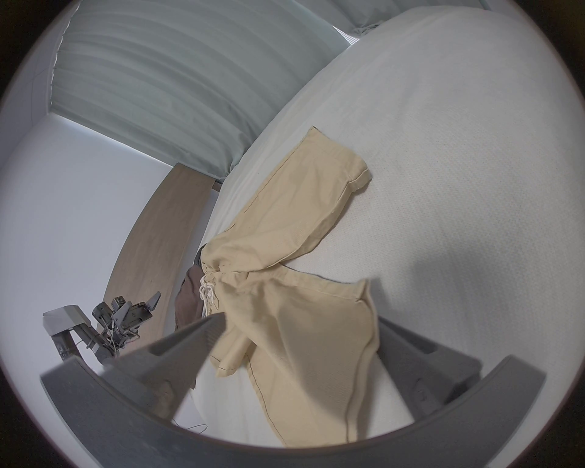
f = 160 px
Give me the depth of the spot at pixel (x=316, y=230).
Answer:
Roughly 0.17 m
Give me the range from the camera to the spot at pixel (x=270, y=112).
Answer:
Roughly 0.90 m
Is the spot at pixel (x=171, y=207) at less than 2 m from the camera?
Answer:
Yes
dist the spot at pixel (x=316, y=230) to the spot at pixel (x=155, y=224)?
Answer:
Roughly 1.17 m
By what amount is the spot at pixel (x=155, y=224) deeper than the spot at pixel (x=309, y=114)?
Answer:
Roughly 0.47 m
What's nearer the camera in this picture, the spot at pixel (x=409, y=268) or the spot at pixel (x=229, y=108)?
Answer:
The spot at pixel (x=409, y=268)
